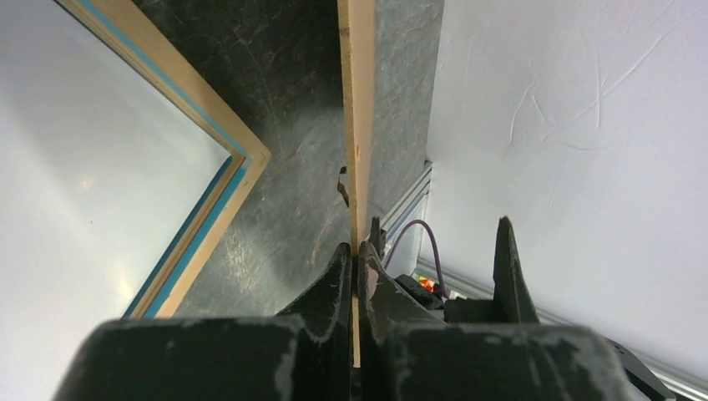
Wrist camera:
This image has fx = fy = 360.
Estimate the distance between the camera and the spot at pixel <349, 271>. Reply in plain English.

Roughly 10.8 centimeters.

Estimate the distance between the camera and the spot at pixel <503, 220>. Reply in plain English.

Roughly 24.8 centimeters.

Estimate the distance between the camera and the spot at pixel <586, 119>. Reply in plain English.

Roughly 54.3 centimeters.

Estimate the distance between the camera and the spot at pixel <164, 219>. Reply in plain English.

Roughly 23.8 centimeters.

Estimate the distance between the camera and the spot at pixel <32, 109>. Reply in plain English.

Roughly 16.0 centimeters.

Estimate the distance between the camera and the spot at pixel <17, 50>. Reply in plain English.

Roughly 15.0 centimeters.

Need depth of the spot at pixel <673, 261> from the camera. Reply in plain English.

About 58.7 centimeters.

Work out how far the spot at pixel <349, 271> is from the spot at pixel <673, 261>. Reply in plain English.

The distance is about 71.1 centimeters.

